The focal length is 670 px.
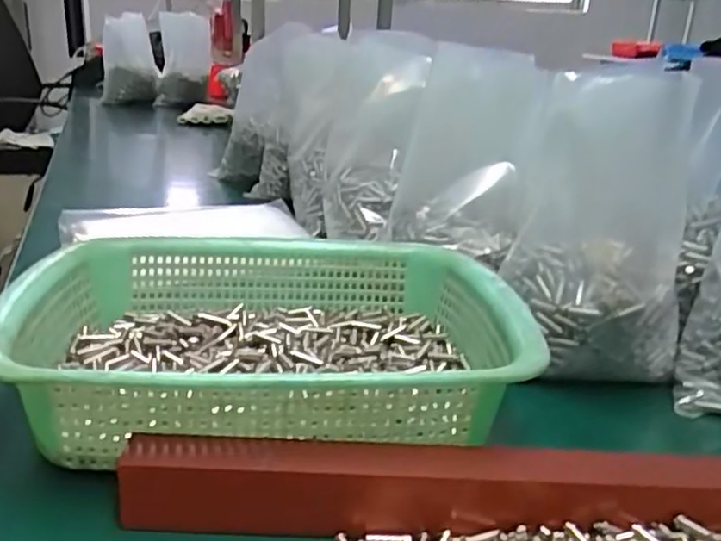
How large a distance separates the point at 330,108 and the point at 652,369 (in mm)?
488

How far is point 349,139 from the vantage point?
71.8 cm

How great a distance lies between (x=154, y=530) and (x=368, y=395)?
121 millimetres

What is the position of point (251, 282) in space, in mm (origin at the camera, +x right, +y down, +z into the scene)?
(-113, 13, 684)

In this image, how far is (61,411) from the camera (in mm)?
317

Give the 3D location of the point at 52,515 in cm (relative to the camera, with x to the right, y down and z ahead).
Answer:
(-15.3, 12.1, 32.5)

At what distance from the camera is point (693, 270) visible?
53.6 cm

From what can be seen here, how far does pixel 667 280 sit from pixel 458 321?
0.146 metres

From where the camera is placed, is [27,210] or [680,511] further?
[27,210]

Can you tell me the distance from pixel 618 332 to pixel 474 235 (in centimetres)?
14.8

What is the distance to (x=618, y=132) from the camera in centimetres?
44.7

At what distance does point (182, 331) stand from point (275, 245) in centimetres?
10.0

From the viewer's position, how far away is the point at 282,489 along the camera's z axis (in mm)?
317

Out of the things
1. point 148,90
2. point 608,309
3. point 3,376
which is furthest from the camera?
point 148,90

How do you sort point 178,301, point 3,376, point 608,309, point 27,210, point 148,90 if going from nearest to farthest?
point 3,376, point 608,309, point 178,301, point 148,90, point 27,210

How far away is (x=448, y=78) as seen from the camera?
568 mm

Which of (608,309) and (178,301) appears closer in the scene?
(608,309)

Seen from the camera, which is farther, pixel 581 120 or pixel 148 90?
pixel 148 90

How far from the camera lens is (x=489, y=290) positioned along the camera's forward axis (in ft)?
1.471

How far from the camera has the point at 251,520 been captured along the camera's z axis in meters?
0.320

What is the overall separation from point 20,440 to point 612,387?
385 mm

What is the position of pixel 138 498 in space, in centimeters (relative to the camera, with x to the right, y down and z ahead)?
(-10.5, 10.7, 31.0)

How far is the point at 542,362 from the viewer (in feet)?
1.119
